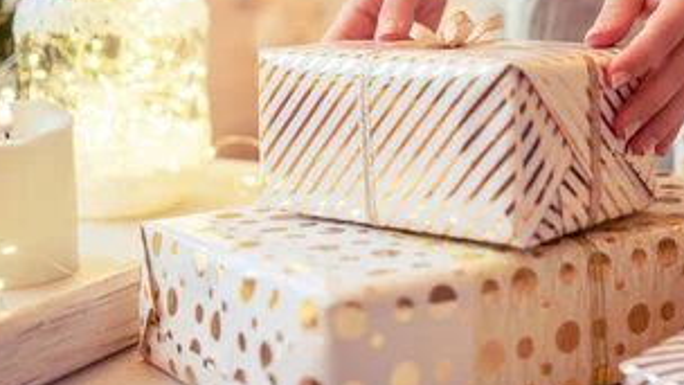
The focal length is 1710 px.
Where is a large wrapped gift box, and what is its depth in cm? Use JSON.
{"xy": [448, 140], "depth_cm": 91.2}
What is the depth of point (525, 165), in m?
0.89
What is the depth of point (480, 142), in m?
0.90
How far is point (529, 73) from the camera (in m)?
0.90
